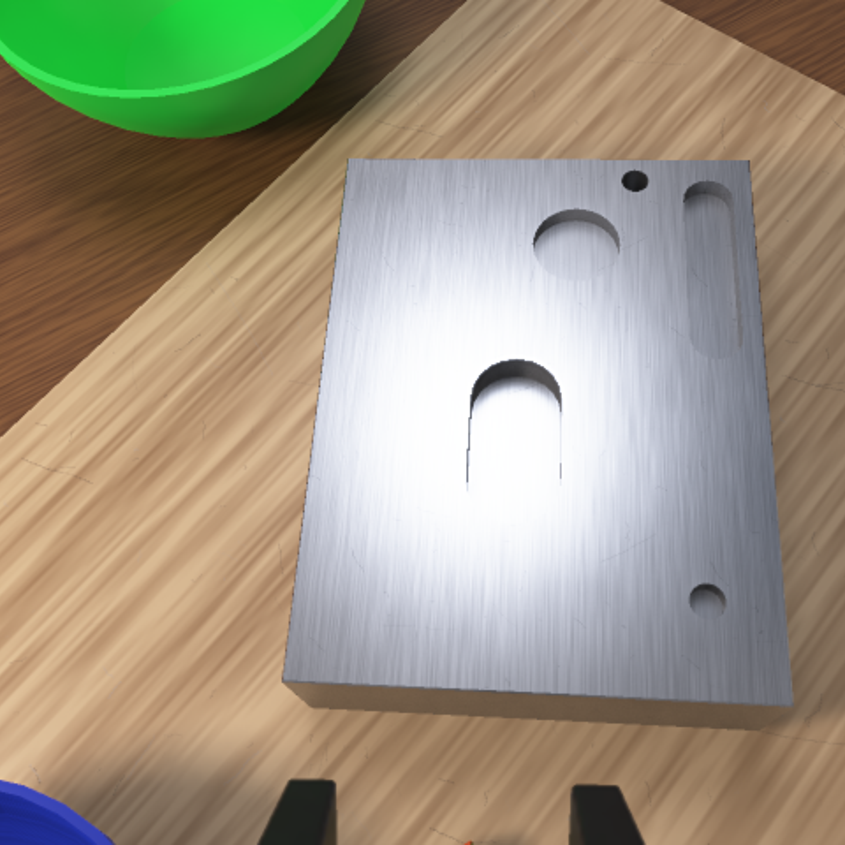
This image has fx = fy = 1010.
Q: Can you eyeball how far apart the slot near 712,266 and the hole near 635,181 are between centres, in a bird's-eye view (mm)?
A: 46
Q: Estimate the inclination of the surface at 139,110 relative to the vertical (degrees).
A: 14
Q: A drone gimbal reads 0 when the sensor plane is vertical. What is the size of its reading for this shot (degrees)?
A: 64
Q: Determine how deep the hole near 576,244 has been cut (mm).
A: 7
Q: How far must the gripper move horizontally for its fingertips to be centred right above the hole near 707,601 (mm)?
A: 101
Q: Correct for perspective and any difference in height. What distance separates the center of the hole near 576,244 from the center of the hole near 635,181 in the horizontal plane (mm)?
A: 36
